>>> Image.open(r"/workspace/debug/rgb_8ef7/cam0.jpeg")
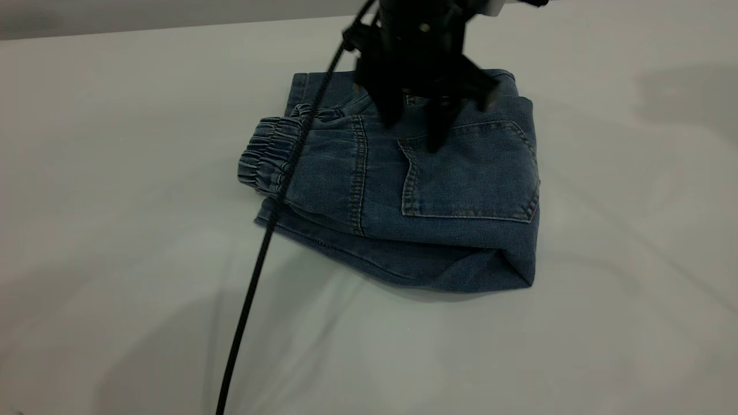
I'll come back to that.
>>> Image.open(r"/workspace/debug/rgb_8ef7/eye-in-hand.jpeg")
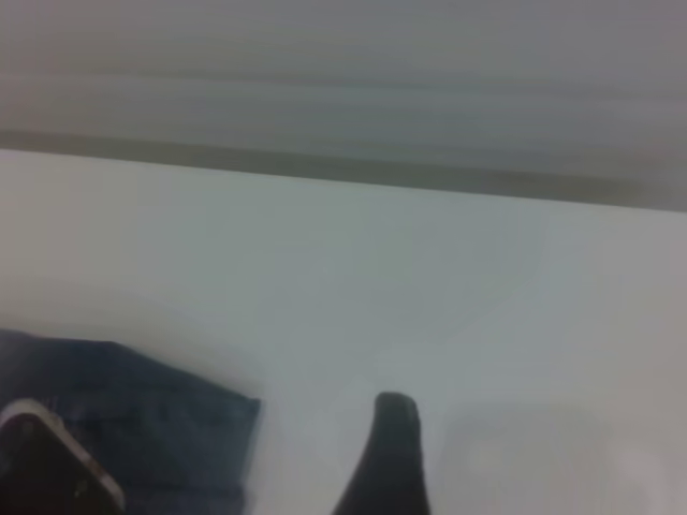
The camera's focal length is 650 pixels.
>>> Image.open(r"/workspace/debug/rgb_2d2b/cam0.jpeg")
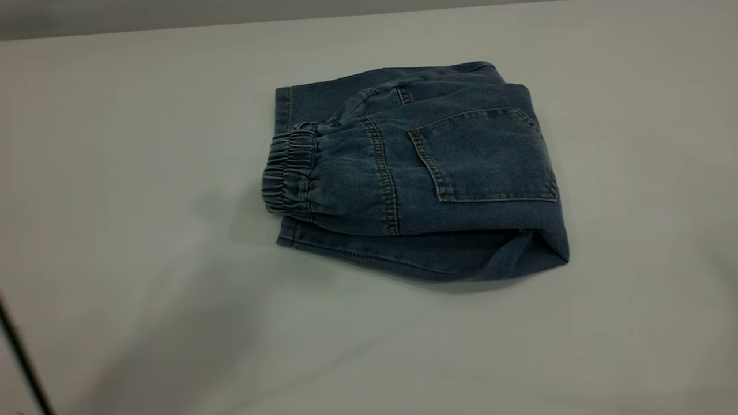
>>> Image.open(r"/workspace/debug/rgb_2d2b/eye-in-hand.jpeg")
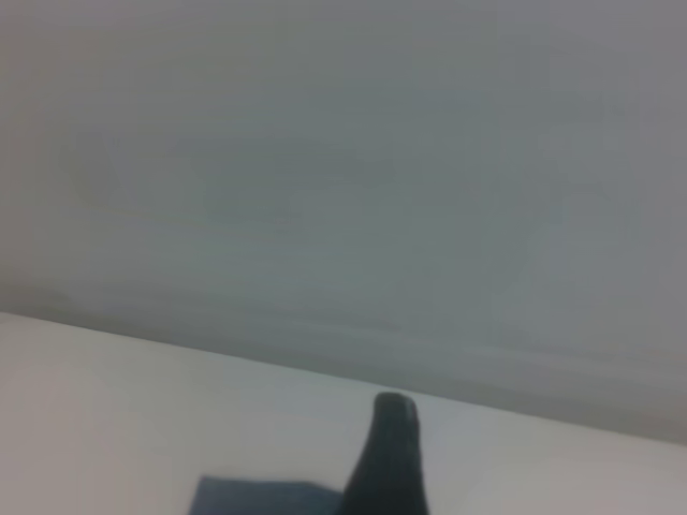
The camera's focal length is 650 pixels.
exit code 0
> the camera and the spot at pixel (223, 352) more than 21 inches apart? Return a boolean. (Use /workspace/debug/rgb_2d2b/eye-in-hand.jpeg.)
true
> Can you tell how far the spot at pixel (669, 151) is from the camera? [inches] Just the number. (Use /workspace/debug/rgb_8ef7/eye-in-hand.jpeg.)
24.0
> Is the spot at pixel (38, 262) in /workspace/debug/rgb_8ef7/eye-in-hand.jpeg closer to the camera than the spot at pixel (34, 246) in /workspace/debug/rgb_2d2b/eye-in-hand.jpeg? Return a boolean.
true
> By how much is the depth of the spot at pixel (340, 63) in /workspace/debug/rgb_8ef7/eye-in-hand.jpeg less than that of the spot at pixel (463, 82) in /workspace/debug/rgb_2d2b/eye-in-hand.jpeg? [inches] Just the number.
3.6
